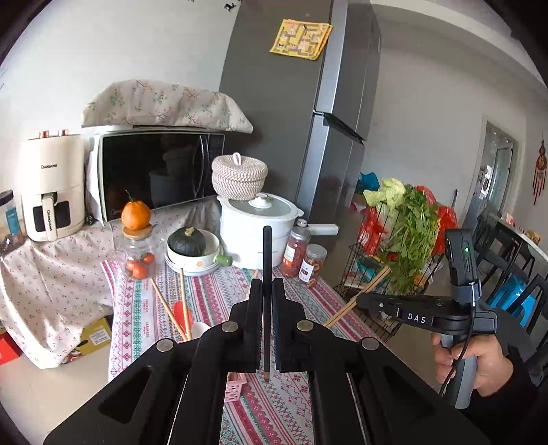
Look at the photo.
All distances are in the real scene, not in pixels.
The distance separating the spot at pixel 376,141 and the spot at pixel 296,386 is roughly 3089 mm.
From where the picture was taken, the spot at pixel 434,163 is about 2060 mm away.
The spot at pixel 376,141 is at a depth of 2509 mm.
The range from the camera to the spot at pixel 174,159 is 608 mm.
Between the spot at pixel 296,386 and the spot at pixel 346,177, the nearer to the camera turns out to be the spot at pixel 296,386.
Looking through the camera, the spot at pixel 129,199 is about 520 mm away.
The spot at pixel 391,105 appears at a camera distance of 2211 mm.
